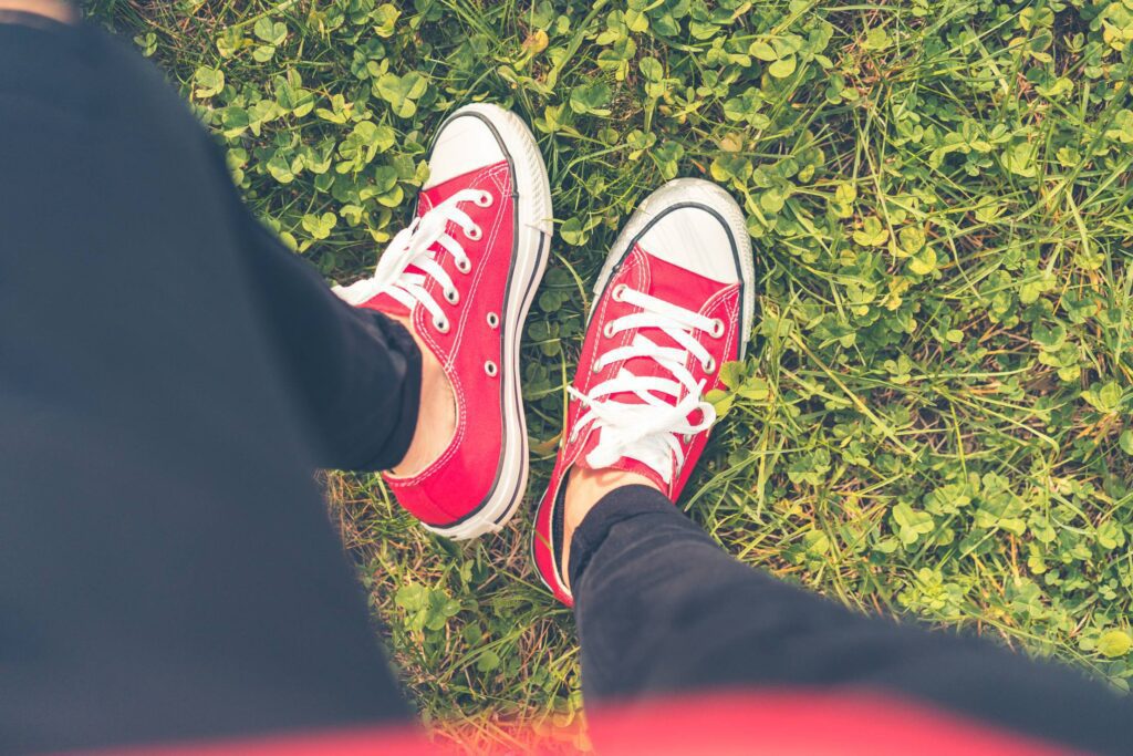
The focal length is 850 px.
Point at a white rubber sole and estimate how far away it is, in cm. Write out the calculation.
Position in the image: (513, 316)
Edge pixels: (500, 529), (523, 125)
Span in pixels = √((523 − 500)² + (529 − 125)²) = 405 px
True span ≈ 24.0 cm
Depth = focal length × true span ÷ span in pixels = 850 × 24.0 ÷ 405 = 50.4 cm
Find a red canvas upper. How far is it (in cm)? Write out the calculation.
Position in the image: (466, 351)
Edge pixels: (445, 525), (482, 168)
Span in pixels = √((482 − 445)² + (525 − 168)²) = 359 px
True span ≈ 20.1 cm
Depth = focal length × true span ÷ span in pixels = 850 × 20.1 ÷ 359 = 47.6 cm
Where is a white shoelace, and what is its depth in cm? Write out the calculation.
Position in the image: (654, 411)
Edge pixels: (631, 458), (672, 303)
Span in pixels = √((672 − 631)² + (458 − 303)²) = 160 px
True span ≈ 9.3 cm
Depth = focal length × true span ÷ span in pixels = 850 × 9.3 ÷ 160 = 49.4 cm
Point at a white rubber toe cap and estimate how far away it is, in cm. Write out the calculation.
Position in the image: (694, 237)
Edge pixels: (637, 209), (752, 267)
Span in pixels = √((752 − 637)² + (267 − 209)²) = 129 px
True span ≈ 7.7 cm
Depth = focal length × true span ÷ span in pixels = 850 × 7.7 ÷ 129 = 50.7 cm
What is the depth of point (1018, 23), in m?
0.494
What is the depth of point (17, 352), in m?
0.276
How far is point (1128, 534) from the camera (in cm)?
49.5
